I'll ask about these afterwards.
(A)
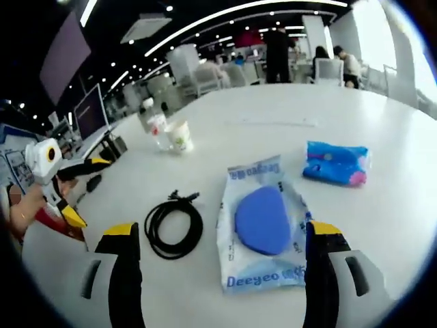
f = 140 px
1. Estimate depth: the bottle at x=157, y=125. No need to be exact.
39 cm
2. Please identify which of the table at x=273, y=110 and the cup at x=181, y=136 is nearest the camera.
the cup
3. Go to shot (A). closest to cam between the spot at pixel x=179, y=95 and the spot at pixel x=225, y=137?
the spot at pixel x=225, y=137
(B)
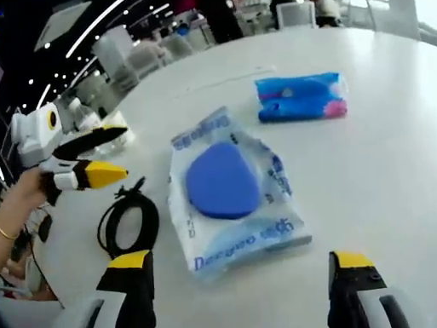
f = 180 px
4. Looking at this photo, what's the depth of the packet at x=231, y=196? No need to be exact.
17 cm
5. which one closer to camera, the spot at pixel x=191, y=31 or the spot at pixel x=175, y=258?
the spot at pixel x=175, y=258
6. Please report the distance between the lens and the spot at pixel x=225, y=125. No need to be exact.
25 cm
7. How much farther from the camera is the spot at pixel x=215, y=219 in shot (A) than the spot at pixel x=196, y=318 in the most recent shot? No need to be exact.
10 cm
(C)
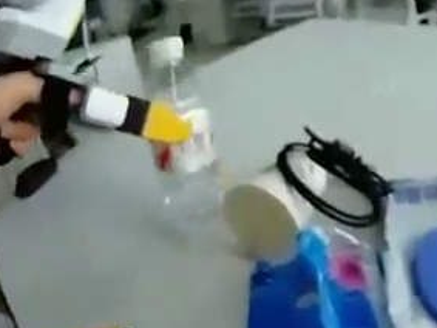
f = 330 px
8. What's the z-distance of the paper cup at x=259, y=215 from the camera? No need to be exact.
25 cm
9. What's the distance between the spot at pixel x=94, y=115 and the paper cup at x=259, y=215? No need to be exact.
14 cm
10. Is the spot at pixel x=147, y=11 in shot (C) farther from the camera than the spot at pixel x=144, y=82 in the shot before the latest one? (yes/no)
yes
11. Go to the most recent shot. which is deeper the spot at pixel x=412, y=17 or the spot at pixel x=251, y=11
the spot at pixel x=251, y=11
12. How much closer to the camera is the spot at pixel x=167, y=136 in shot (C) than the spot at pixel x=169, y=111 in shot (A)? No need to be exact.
409 cm
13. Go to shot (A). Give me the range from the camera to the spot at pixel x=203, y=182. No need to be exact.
29 cm
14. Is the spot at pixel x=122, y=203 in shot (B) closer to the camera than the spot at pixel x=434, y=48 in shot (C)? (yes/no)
yes
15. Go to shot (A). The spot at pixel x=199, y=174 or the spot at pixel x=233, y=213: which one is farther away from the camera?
the spot at pixel x=199, y=174
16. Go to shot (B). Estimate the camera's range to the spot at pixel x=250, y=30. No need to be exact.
219 cm
